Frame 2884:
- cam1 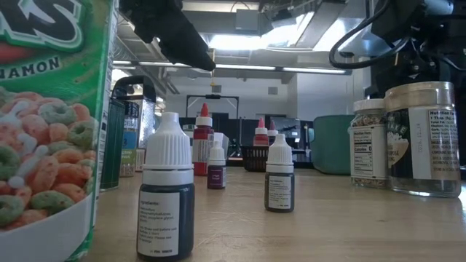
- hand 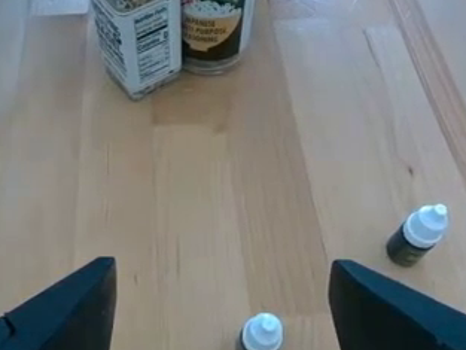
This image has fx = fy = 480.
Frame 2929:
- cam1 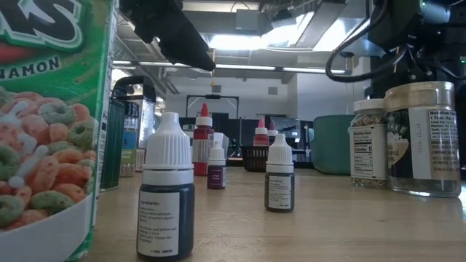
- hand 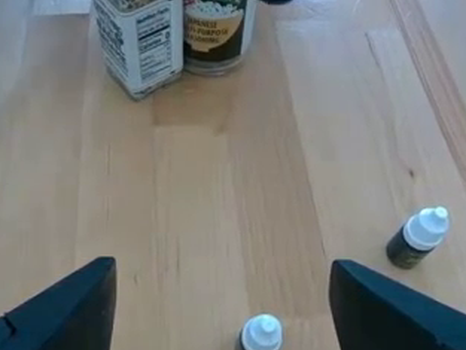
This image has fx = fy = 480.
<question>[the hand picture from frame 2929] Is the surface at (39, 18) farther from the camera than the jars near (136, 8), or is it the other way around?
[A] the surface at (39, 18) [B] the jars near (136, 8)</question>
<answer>A</answer>
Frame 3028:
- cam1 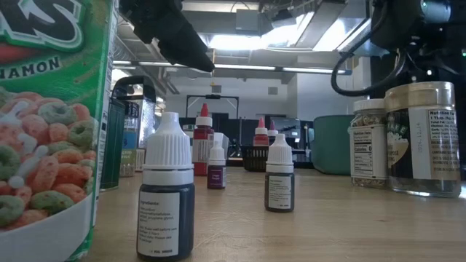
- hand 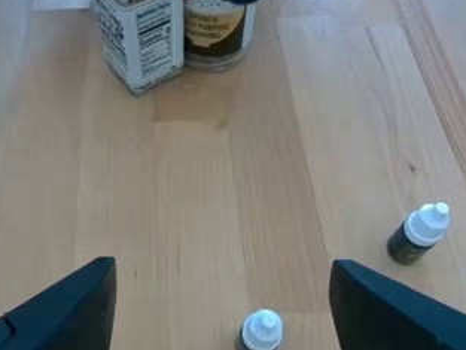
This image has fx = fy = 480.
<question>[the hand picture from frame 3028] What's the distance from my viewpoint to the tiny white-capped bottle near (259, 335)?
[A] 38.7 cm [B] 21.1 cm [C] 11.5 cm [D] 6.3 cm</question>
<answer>B</answer>
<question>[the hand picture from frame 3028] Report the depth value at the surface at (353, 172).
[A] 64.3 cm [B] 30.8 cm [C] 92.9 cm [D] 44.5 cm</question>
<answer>B</answer>
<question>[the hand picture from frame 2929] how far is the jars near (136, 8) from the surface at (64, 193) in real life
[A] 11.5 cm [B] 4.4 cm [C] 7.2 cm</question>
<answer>A</answer>
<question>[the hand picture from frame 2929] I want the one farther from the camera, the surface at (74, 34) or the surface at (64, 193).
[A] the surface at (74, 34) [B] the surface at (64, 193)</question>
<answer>A</answer>
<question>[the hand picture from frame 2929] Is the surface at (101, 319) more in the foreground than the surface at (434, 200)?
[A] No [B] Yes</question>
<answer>B</answer>
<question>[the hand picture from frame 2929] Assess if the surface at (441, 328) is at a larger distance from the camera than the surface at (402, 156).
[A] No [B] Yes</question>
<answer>A</answer>
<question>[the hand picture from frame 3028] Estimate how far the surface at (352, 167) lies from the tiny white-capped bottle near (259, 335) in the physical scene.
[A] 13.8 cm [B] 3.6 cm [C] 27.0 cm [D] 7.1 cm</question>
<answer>A</answer>
